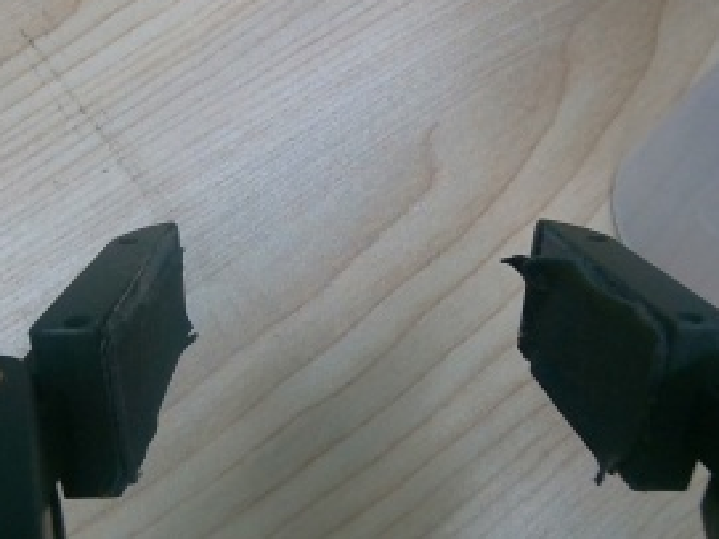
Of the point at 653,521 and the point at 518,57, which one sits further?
the point at 518,57

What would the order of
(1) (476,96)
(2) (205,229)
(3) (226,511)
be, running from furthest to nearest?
(1) (476,96) > (2) (205,229) > (3) (226,511)

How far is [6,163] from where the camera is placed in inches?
5.53

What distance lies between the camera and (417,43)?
0.544ft

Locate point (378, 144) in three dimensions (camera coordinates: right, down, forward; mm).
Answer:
(5, -33, 154)

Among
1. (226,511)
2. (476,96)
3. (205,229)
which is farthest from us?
(476,96)

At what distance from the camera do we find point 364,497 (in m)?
0.125

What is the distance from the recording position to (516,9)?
0.174 m

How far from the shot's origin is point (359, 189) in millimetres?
149

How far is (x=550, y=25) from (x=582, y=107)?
2.8cm

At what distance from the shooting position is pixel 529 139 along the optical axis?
6.28 inches

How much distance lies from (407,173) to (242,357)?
0.208 feet

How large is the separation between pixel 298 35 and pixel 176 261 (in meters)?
0.089

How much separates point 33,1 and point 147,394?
0.134 metres

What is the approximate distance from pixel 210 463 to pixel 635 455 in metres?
0.084

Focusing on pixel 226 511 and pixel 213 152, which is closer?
pixel 226 511

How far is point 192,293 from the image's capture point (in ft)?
0.444

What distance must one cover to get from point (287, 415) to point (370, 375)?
21mm

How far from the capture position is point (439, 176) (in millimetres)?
153

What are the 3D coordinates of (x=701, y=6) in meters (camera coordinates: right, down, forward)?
(0.103, -0.079, 0.182)

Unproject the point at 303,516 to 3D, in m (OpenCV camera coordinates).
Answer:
(-0.012, 0.053, 0.122)

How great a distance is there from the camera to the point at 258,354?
13.2cm

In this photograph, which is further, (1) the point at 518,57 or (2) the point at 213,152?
(1) the point at 518,57
